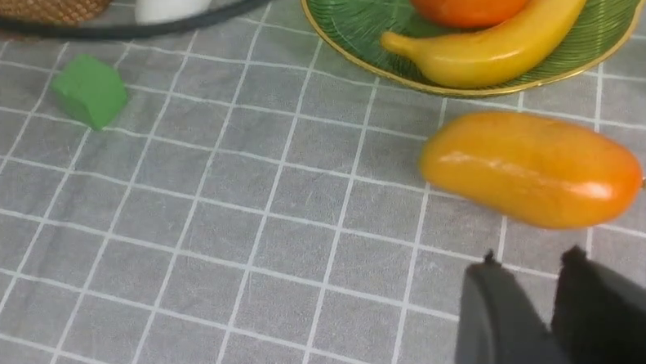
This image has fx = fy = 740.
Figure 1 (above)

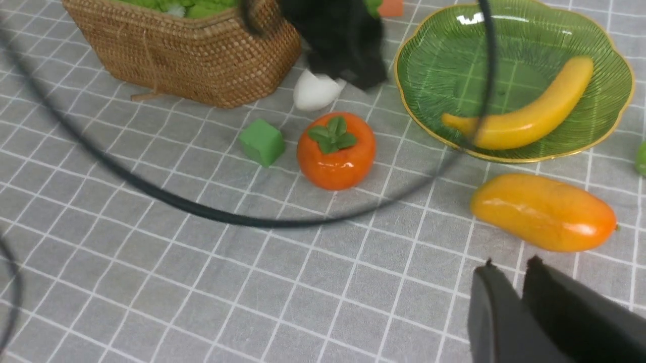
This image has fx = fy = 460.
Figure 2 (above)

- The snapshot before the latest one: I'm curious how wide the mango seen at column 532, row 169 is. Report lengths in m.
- Looks like 0.062m.
